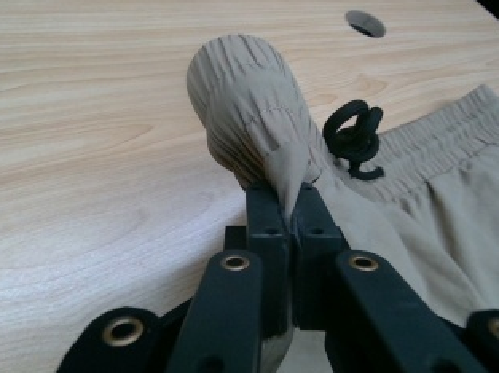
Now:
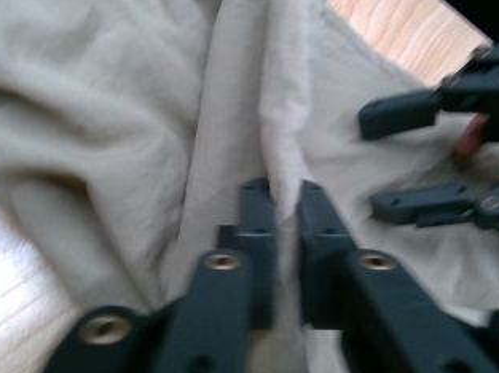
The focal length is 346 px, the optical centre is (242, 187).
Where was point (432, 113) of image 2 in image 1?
out of view
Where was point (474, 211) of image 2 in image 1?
moved
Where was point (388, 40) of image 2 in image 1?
out of view
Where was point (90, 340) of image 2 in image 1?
on the gripper
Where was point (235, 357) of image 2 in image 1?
on the gripper
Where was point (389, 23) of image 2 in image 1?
out of view
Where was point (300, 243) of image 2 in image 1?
on the gripper
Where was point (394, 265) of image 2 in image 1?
on the gripper
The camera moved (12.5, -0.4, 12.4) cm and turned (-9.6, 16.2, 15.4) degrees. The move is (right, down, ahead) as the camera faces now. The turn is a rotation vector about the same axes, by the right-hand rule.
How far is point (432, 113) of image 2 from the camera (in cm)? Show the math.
Same point in image 1: out of view, so can't triangulate
Estimated depth ≈ 17.5 cm
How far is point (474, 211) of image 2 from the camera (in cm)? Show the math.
Same point in image 1: it moved, so can't triangulate
Estimated depth ≈ 14.0 cm
